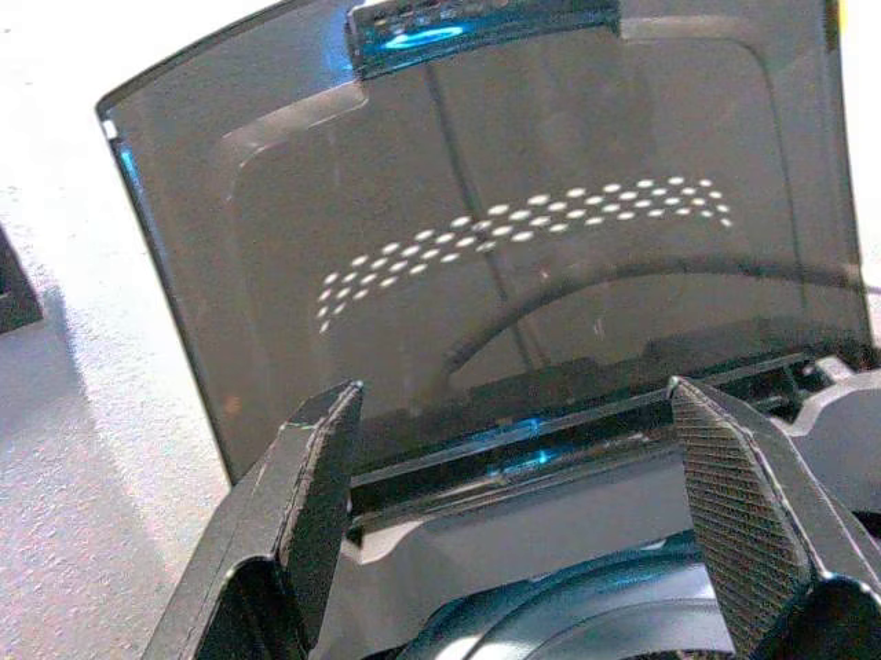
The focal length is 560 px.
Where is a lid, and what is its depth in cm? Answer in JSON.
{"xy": [503, 212], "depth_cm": 34.1}
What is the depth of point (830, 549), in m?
0.067
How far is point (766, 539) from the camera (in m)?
0.075
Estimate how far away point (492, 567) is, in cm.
37.1
